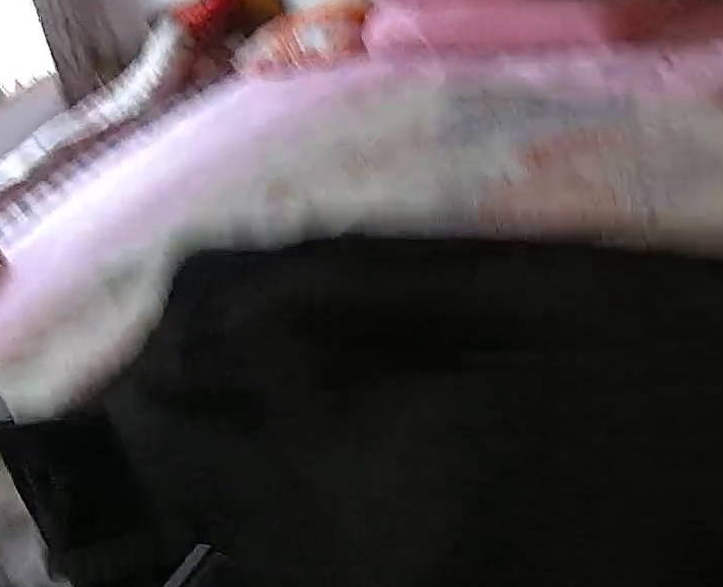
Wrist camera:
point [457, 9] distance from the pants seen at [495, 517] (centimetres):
128
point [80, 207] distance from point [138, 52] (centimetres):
301
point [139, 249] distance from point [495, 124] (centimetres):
38
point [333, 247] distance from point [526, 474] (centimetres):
16
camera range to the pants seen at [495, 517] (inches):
6
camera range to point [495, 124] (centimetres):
57
